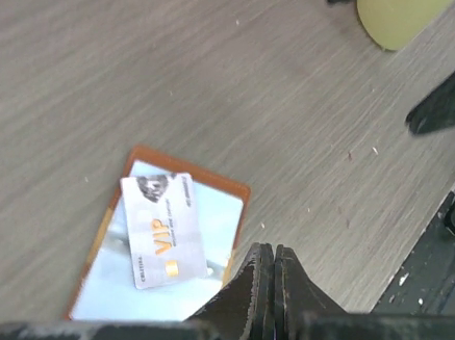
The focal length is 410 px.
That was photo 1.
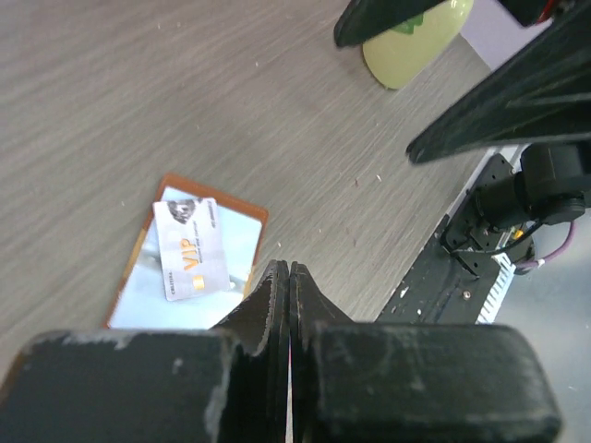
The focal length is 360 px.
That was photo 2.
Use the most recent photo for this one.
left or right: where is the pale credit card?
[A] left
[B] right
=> [A]
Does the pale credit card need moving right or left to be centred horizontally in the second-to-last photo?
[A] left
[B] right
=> [B]
